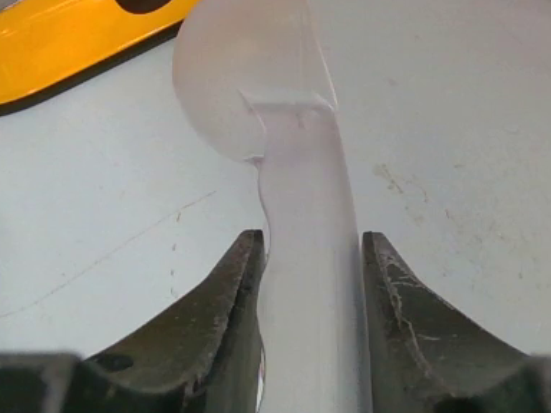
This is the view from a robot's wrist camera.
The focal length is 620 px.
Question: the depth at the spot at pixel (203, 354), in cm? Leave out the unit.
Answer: 7.8

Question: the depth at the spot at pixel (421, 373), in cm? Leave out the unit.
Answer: 6.8

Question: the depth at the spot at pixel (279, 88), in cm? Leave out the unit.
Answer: 15.8

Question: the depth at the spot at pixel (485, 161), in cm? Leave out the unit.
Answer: 42.5

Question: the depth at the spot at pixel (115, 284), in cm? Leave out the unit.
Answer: 37.5

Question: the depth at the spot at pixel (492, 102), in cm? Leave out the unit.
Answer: 44.2

